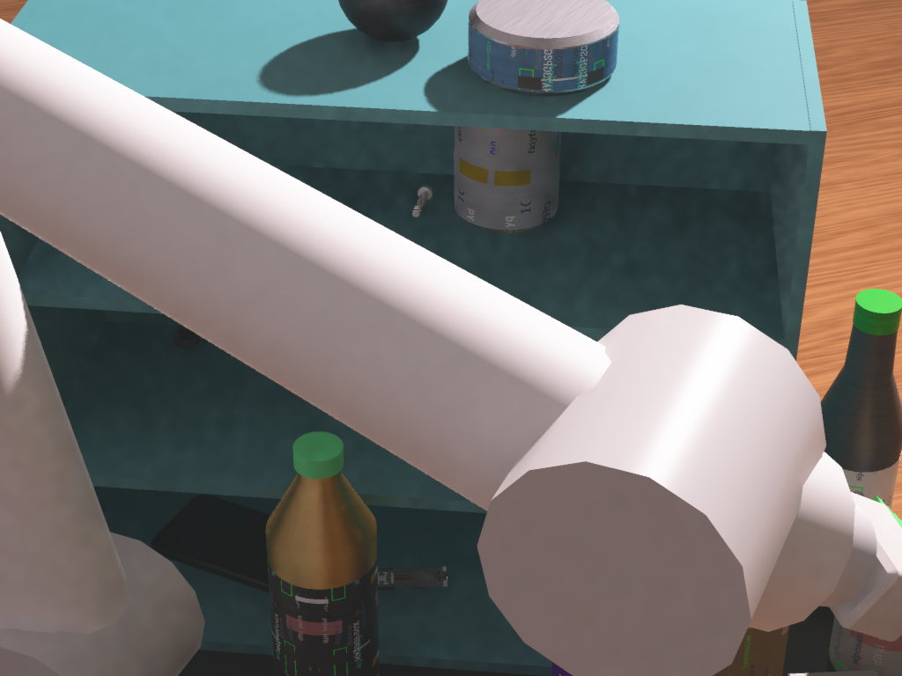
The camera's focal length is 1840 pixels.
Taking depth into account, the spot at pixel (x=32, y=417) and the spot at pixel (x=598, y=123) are 0.346 m apart.
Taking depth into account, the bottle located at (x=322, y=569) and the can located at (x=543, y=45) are 0.339 m apart.
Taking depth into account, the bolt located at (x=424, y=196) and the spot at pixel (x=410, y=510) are 0.277 m apart.
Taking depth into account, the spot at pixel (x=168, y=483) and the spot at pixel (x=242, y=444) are 0.058 m apart.
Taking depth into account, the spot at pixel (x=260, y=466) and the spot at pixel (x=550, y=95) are 0.322 m apart.
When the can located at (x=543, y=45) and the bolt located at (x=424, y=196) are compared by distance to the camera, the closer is the can.
